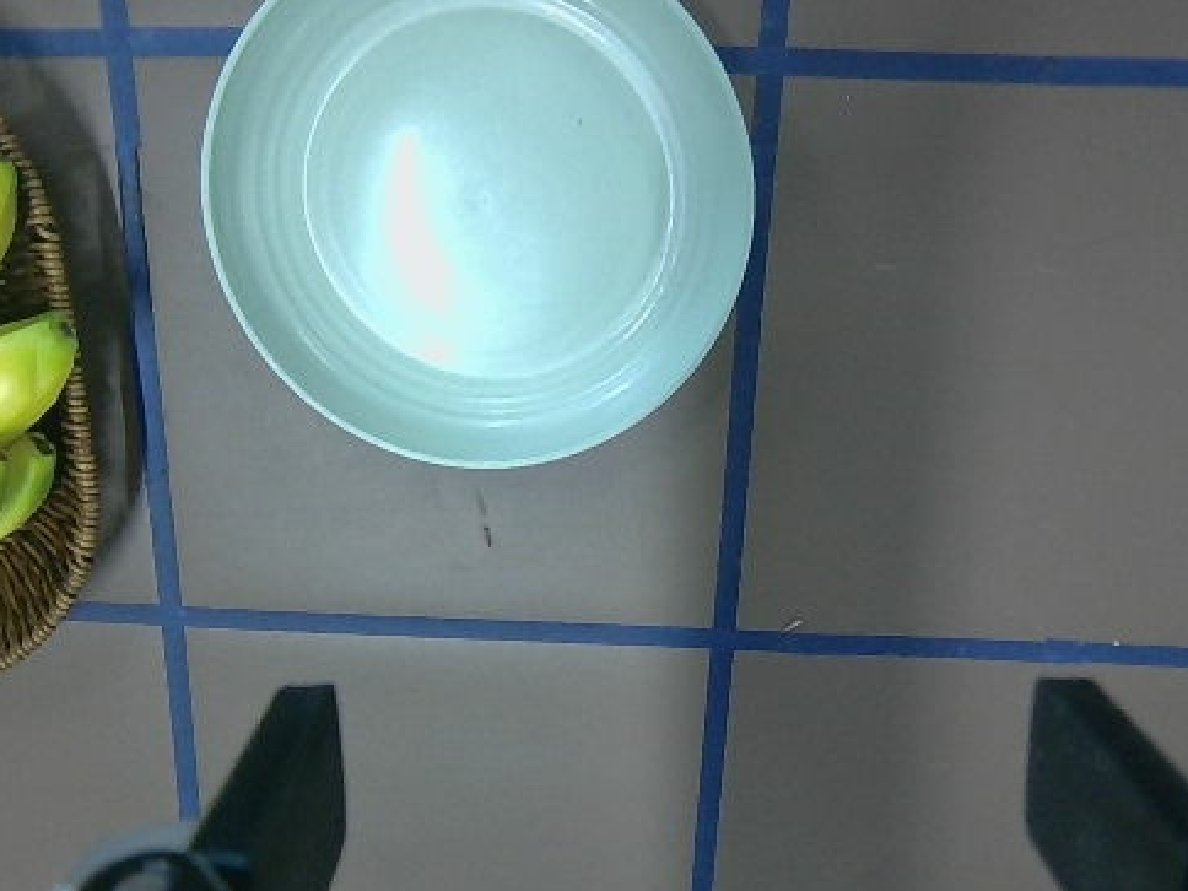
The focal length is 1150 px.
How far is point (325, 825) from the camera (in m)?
0.136
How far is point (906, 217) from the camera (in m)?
0.429
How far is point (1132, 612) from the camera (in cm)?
48.0
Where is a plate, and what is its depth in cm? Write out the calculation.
Location: (477, 185)
Edges: (202, 189), (754, 189)
Size in the image = 754 - 202 = 552 px
True size ≈ 19.6 cm
Depth = focal length × true size / size in the image = 1150 × 19.6 / 552 = 40.8 cm
